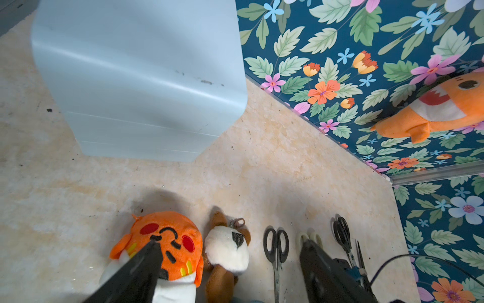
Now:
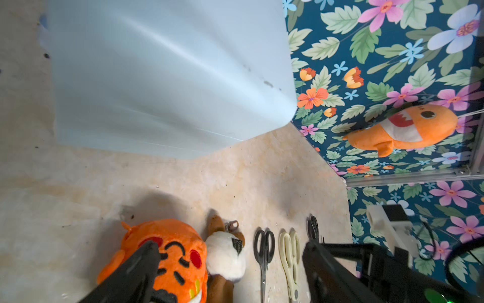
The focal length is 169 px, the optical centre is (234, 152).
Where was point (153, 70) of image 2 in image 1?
[108, 86]
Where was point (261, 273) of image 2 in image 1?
[274, 272]
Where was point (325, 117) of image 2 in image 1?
[343, 109]
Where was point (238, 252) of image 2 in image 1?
[238, 245]
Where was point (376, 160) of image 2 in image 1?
[424, 149]
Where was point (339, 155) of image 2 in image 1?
[374, 149]
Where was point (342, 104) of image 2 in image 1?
[360, 92]
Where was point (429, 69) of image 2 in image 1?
[458, 33]
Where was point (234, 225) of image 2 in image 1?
[240, 222]
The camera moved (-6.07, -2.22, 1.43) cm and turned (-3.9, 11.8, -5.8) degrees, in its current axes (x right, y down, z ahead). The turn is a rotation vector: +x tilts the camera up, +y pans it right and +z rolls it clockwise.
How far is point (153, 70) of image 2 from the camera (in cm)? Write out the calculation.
Same point in image 1: (108, 86)
Lens distortion: small, but non-square pixels can throw off triangulation
Depth by eye ≈ 7.2 cm
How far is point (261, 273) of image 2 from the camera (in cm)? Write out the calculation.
Same point in image 1: (274, 272)
Lens distortion: small, but non-square pixels can throw off triangulation
Depth by eye ≈ 30.1 cm
